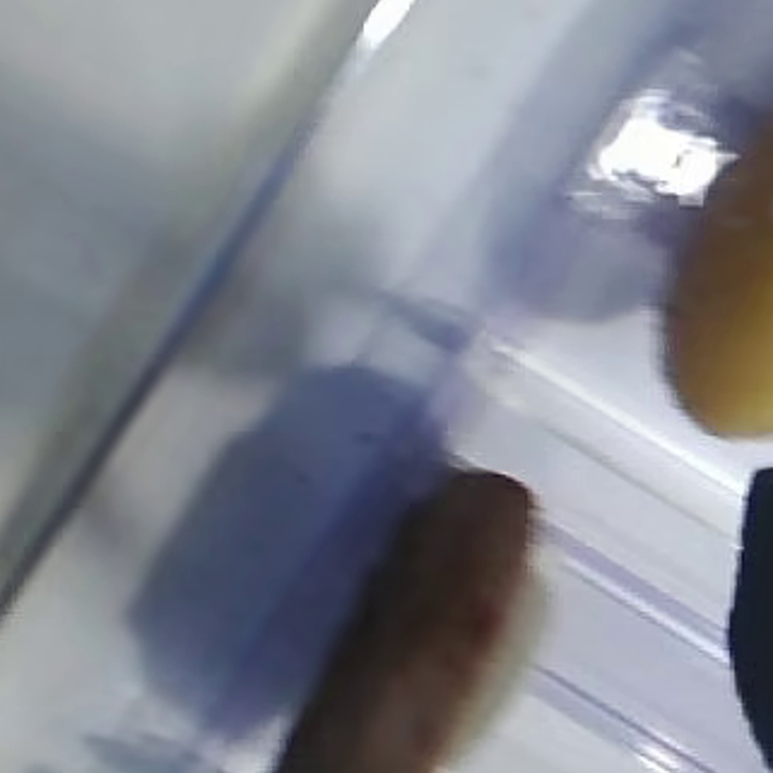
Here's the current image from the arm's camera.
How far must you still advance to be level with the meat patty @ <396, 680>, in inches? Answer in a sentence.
Depth-wise, along the approach, the meat patty @ <396, 680> lies in front of the fingers by 2.0 inches.
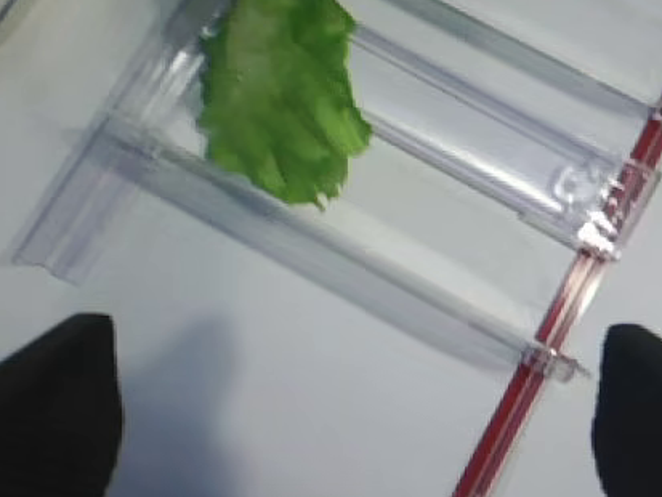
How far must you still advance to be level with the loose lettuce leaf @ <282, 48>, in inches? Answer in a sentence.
Depth-wise, along the approach, the loose lettuce leaf @ <282, 48> lies in front of the fingers by 4.5 inches.
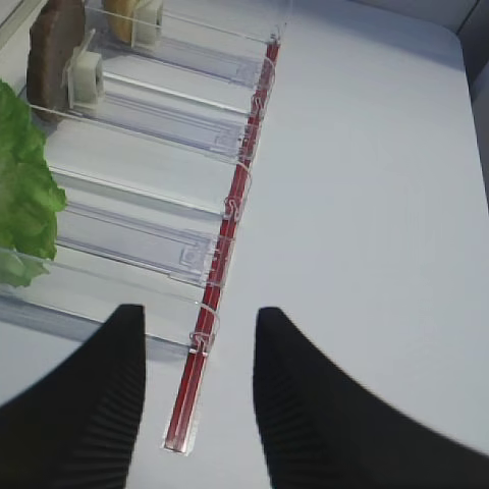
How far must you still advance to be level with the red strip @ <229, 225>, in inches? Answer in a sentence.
Depth-wise, along the approach, the red strip @ <229, 225> lies in front of the fingers by 8.9 inches.
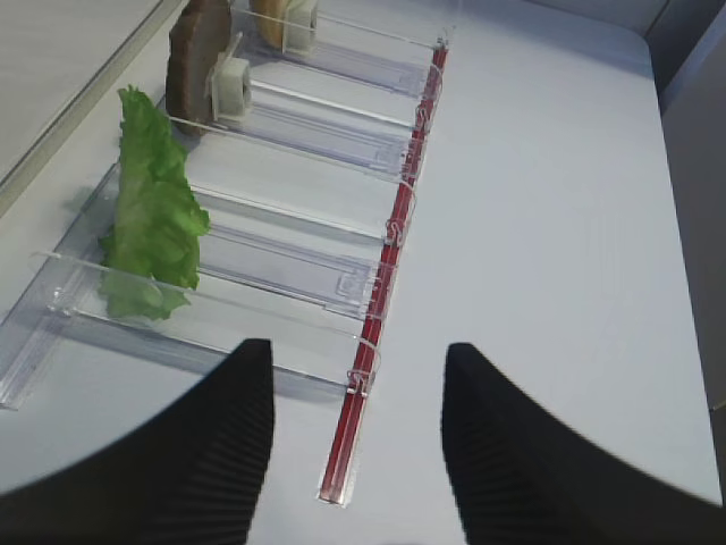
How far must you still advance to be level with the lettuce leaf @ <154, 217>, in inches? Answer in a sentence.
Depth-wise, along the approach, the lettuce leaf @ <154, 217> lies in front of the fingers by 5.8 inches.
